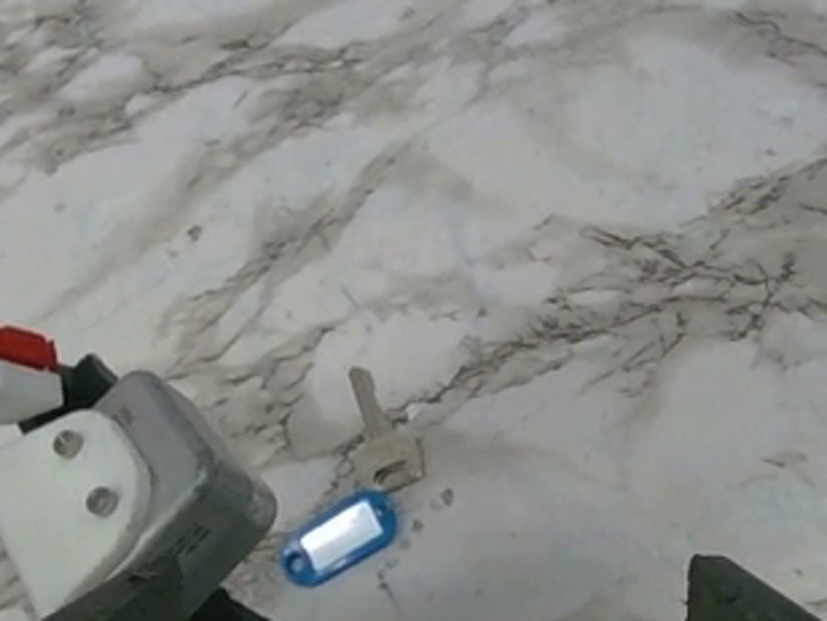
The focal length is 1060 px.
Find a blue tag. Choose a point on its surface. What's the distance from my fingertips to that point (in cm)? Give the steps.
Where the fingertips would meet: at (428, 587), depth: about 14.9 cm
Blue tag: at (350, 528), depth: about 39.1 cm
Ahead = object depth - fingertip depth = 39.1 - 14.9 = 24.2 cm
Right of the fingertips: about -3.8 cm
Down from the fingertips: about 1.0 cm
Straight-line distance = sqrt(ahead^2 + right^2 + down^2) = sqrt(24.2^2 + (-3.8)^2 + 1.0^2) = 24.5 cm
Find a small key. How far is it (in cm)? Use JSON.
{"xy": [387, 461], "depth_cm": 39.7}
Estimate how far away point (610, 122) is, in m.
0.41
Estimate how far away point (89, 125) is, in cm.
48.4
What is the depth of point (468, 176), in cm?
42.1
